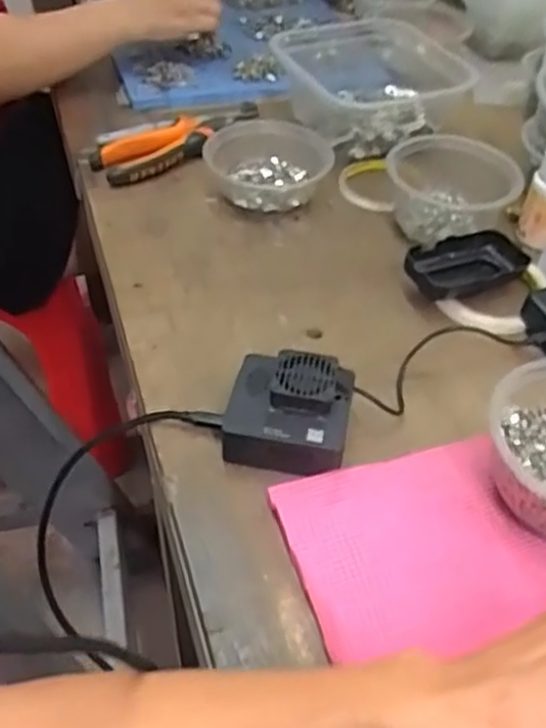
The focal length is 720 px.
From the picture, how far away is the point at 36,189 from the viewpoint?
838mm

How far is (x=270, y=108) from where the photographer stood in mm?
788

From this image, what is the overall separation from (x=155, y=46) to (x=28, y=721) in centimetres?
70.6

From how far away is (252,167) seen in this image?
2.244ft

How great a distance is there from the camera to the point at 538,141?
0.646 metres

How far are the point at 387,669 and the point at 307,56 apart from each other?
69.1cm

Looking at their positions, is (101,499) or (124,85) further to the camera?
(101,499)

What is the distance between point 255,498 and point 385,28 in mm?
555

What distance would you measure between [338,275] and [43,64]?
15.90 inches

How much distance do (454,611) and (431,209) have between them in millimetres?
365

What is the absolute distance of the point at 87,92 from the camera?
0.749 m

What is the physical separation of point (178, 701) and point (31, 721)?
5.8 cm

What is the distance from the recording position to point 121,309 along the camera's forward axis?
22.33 inches

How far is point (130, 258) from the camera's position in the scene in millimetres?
601

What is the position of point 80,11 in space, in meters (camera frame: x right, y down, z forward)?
(-0.186, -0.340, 0.710)

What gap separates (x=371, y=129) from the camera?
2.283 ft

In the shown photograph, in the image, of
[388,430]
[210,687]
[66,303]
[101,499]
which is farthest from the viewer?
[66,303]

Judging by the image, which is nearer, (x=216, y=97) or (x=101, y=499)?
(x=216, y=97)

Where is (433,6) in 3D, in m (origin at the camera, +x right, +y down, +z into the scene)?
(0.200, -0.445, 0.900)

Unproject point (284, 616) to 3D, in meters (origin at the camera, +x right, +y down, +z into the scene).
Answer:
(0.007, 0.140, 0.393)

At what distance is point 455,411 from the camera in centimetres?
50.0

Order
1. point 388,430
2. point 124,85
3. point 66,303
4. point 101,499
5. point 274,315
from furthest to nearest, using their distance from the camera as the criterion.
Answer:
point 66,303, point 101,499, point 124,85, point 274,315, point 388,430

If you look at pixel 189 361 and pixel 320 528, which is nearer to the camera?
pixel 320 528
